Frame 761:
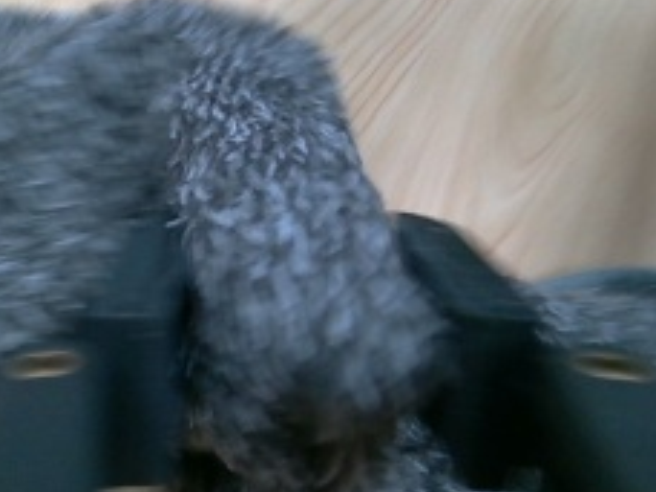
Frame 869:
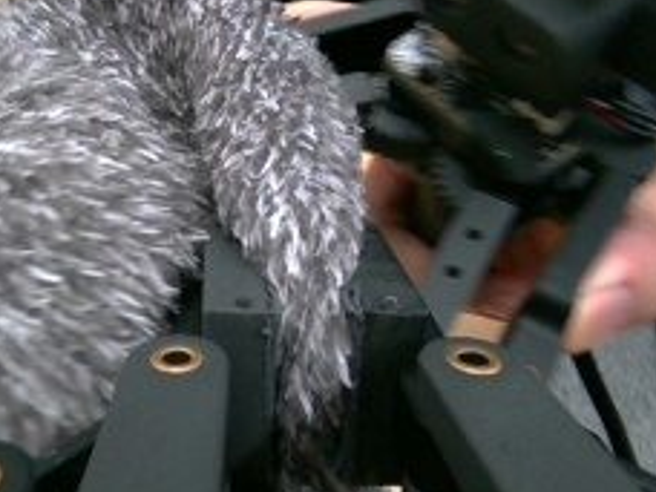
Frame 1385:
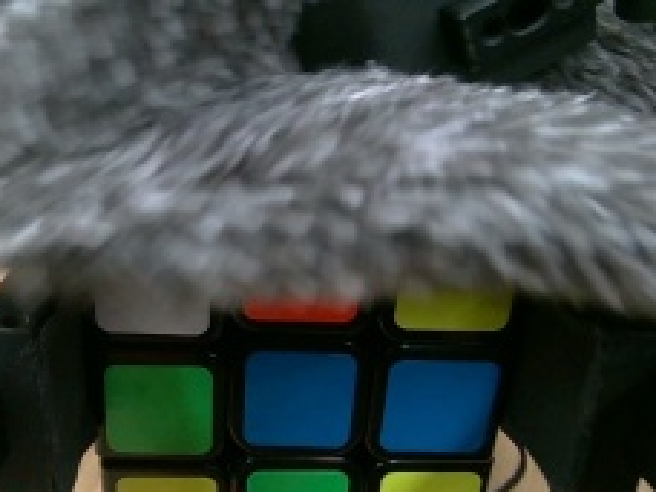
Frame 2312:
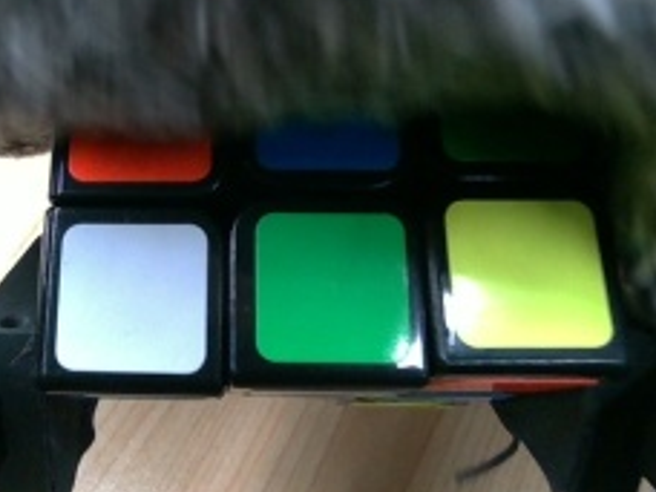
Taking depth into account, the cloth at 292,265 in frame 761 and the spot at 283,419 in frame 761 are 0.020 meters apart.
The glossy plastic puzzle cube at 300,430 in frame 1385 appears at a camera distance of 0.094 meters.
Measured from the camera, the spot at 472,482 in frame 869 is 0.061 meters away.
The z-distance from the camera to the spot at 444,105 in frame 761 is 0.220 meters.
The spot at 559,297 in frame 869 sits 0.126 meters from the camera.
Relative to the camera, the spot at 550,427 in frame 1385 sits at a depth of 0.087 meters.
